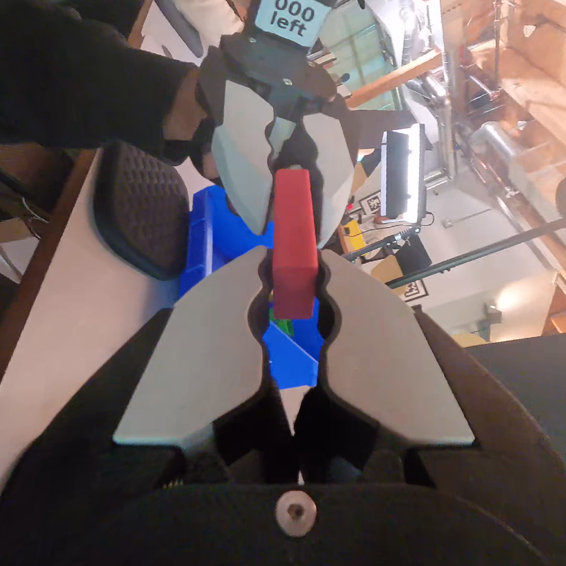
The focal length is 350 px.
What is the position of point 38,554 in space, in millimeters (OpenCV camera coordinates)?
(-34, 38, 51)

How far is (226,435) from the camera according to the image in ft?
0.224

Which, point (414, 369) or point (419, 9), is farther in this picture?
point (419, 9)

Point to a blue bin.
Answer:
[213, 219]

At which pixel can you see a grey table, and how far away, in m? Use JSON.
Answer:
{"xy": [69, 309], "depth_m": 0.283}

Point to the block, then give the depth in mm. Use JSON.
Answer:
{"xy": [294, 246], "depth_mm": 120}

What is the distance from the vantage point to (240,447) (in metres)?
0.073

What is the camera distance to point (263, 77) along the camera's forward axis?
194mm

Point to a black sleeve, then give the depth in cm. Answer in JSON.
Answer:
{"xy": [38, 85], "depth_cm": 26.8}

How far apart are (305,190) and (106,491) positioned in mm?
117

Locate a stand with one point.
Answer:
(484, 254)

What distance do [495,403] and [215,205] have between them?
471 millimetres

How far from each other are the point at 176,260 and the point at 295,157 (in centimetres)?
25.4

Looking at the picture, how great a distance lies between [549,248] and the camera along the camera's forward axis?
4.760m

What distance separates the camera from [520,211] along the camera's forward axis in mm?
4264

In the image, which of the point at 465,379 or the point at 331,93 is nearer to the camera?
the point at 465,379

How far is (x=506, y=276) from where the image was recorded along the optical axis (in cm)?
486.4

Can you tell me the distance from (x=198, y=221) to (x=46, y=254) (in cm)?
18.7

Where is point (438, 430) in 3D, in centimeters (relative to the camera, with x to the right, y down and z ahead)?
(2.9, 2.8, 6.5)

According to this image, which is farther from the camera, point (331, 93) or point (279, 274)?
point (331, 93)

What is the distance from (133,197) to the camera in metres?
0.374

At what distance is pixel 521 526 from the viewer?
0.052 metres
